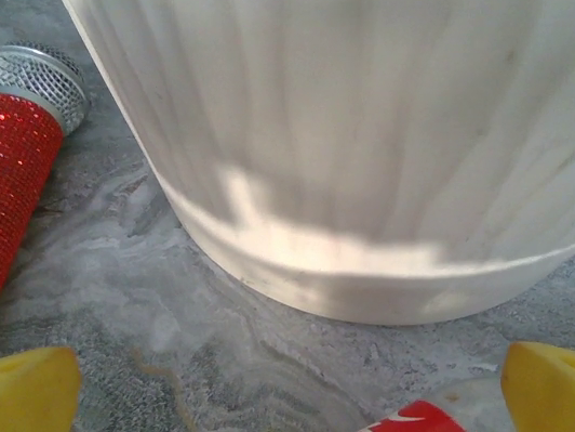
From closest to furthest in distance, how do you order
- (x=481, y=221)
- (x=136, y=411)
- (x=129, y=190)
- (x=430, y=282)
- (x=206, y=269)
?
1. (x=481, y=221)
2. (x=430, y=282)
3. (x=136, y=411)
4. (x=206, y=269)
5. (x=129, y=190)

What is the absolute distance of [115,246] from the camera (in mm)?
192

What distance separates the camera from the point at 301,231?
0.118 metres

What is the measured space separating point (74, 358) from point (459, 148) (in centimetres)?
9.1

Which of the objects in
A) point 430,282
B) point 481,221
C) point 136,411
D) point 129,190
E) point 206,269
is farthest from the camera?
point 129,190

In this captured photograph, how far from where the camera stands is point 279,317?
17.0cm

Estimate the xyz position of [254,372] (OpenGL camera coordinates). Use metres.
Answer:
(-0.012, -0.058, -0.159)

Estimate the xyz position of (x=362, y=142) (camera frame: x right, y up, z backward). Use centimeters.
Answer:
(1.5, 1.4, -8.3)

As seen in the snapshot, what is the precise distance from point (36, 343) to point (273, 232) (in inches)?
4.52

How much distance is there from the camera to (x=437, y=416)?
10.6 cm

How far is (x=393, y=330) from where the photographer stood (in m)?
0.167

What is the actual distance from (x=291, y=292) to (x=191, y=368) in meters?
0.048

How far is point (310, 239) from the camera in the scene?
0.120 m

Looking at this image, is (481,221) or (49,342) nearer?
(481,221)

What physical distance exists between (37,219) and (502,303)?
20.9 cm

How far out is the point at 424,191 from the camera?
9.2 cm

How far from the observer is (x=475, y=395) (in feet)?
0.489

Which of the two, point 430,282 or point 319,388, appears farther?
point 319,388

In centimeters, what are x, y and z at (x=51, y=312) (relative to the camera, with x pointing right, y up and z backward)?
(-9.8, -4.0, -17.4)

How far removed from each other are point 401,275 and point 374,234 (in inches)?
0.90

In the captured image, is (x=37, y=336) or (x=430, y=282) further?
(x=37, y=336)

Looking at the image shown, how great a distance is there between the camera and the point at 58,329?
16.9 centimetres

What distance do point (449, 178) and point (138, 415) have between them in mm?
133
